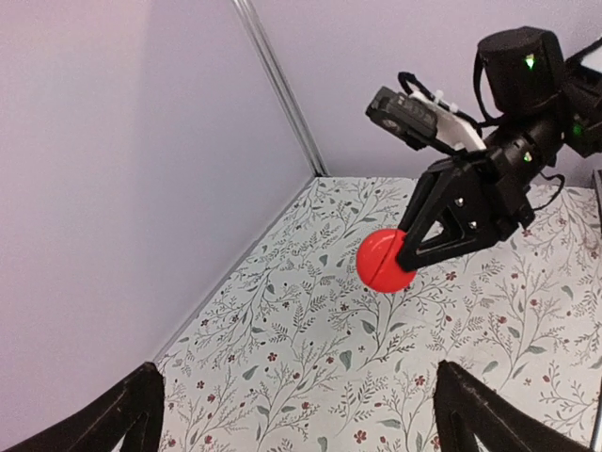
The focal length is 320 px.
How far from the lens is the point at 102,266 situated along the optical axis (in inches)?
20.10

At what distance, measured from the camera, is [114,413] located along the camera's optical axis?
0.063 m

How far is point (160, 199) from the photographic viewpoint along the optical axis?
1.951 ft

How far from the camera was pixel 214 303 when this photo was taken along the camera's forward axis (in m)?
0.646

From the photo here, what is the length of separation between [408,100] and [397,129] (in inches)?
1.04

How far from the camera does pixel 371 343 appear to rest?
43.7 centimetres

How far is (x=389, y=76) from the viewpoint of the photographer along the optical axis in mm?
631

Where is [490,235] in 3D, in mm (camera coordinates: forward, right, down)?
(210, 143, 11)

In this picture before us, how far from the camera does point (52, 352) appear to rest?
43.1cm

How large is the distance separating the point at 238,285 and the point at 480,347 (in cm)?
47.7

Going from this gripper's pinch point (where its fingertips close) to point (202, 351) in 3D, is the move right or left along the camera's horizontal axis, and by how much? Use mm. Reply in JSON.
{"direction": "left", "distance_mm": 179}

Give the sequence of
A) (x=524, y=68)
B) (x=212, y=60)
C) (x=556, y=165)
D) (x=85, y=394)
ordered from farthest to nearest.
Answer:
(x=212, y=60)
(x=556, y=165)
(x=85, y=394)
(x=524, y=68)

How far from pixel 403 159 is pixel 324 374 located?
0.547 m

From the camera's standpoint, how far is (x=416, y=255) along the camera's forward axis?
22.2 cm

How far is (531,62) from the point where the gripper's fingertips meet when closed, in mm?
257

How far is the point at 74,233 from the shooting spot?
1.541 ft

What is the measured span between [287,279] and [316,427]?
302 mm

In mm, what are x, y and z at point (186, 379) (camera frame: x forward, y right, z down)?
(511, -202, 285)

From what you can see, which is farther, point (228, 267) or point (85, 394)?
point (228, 267)

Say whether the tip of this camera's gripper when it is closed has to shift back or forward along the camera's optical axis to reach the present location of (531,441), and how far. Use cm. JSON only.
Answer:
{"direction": "back", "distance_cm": 4.8}

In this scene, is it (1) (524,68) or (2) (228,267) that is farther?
(2) (228,267)

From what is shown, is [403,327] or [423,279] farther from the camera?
[423,279]

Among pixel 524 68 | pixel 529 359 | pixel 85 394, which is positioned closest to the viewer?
pixel 524 68

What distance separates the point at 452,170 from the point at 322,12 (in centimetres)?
58.5

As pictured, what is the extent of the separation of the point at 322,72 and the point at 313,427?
0.728 meters

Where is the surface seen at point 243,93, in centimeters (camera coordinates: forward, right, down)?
(72.6, -13.3, -30.8)

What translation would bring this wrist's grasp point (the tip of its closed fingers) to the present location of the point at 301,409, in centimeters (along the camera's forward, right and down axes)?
(30.2, 0.4, 20.9)
